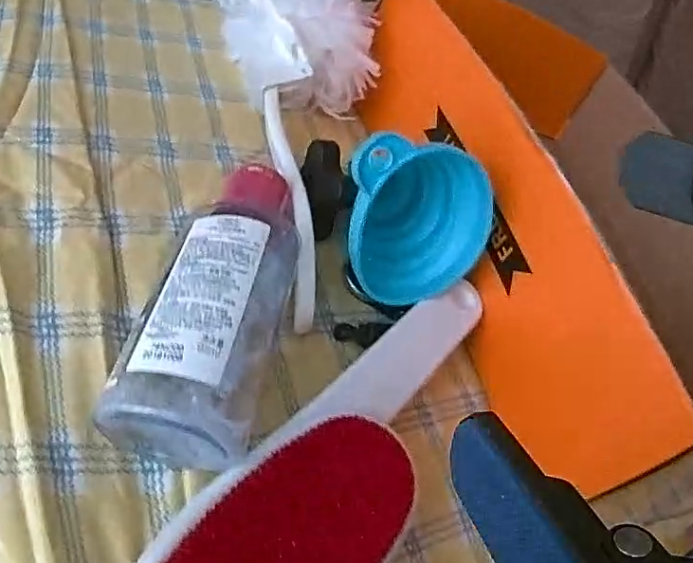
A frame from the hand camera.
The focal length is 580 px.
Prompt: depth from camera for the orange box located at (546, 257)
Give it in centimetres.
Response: 22.9 cm or so.

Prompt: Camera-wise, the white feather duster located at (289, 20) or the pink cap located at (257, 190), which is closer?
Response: It looks like the pink cap is nearer.

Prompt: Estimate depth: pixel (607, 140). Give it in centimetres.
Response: Estimated at 45.5 cm.

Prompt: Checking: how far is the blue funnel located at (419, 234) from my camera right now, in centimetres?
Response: Close to 25.4 cm.

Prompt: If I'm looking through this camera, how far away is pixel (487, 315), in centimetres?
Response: Estimated at 26.0 cm.

